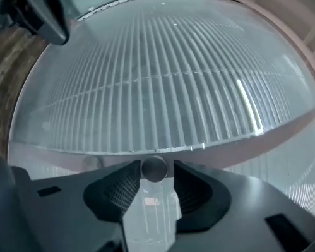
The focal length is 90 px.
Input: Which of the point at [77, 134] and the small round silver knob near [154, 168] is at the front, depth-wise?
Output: The small round silver knob near [154, 168] sits closer.
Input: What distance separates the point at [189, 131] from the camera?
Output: 16.7 centimeters from the camera.
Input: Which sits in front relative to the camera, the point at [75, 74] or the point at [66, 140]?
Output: The nearer one is the point at [66, 140].
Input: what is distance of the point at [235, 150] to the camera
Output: I'd say 11.9 centimeters.
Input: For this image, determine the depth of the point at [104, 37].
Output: Estimated at 27.2 centimeters.
